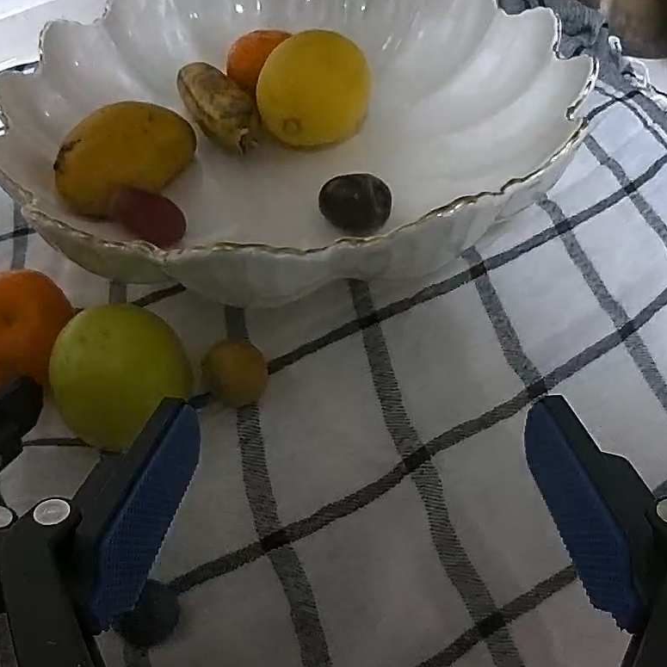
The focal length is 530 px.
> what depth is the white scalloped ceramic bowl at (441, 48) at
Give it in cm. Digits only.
30.0
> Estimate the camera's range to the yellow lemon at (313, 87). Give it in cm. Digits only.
23.3
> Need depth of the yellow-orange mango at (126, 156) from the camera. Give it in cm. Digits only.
20.5
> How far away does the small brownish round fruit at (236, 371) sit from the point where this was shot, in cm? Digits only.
16.6
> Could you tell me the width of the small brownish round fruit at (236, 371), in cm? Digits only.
2.2
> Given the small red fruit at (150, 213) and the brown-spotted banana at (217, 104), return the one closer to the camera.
small red fruit
